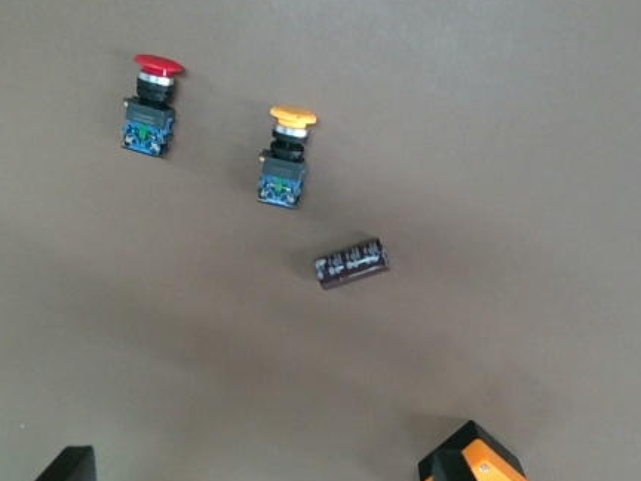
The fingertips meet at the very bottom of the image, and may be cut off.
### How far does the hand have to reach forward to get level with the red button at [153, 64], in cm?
31.5 cm

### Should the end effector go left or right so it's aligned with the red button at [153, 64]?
Left

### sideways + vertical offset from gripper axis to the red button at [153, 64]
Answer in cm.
10.9 cm to the left / 17.7 cm up

